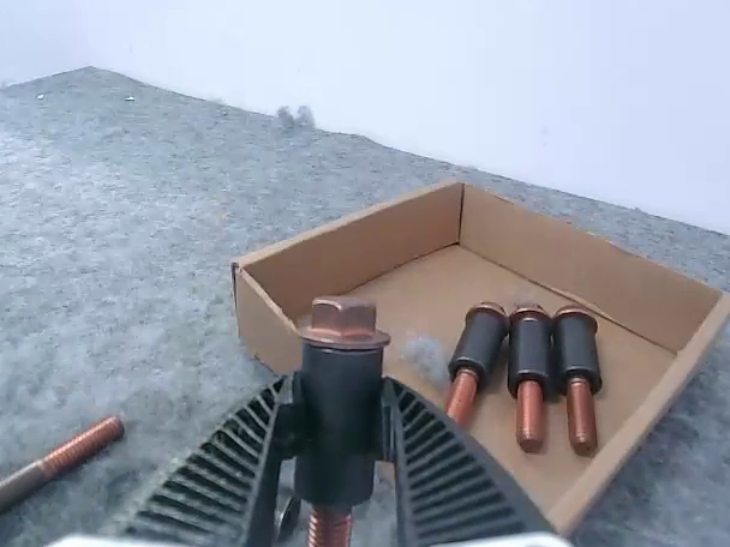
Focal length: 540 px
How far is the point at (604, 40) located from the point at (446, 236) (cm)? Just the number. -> 16.8
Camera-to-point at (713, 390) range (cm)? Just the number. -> 23.2
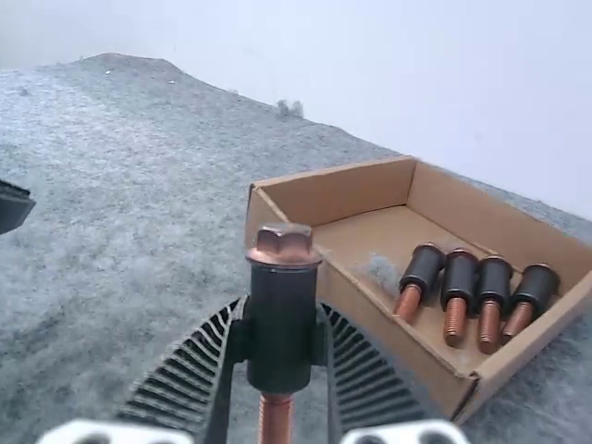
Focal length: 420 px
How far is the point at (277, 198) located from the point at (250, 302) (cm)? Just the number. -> 13.1
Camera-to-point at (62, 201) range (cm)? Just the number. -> 27.0
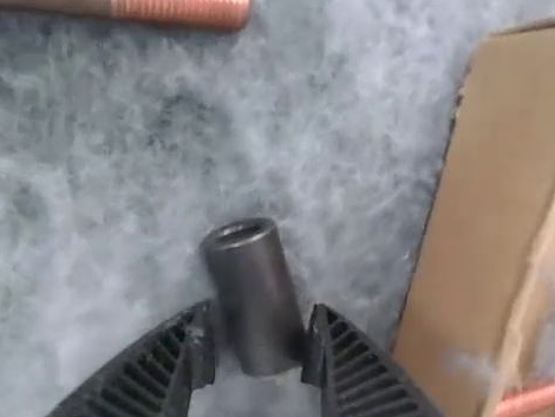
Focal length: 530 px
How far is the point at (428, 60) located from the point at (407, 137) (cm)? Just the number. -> 2.0
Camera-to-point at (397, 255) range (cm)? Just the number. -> 14.1
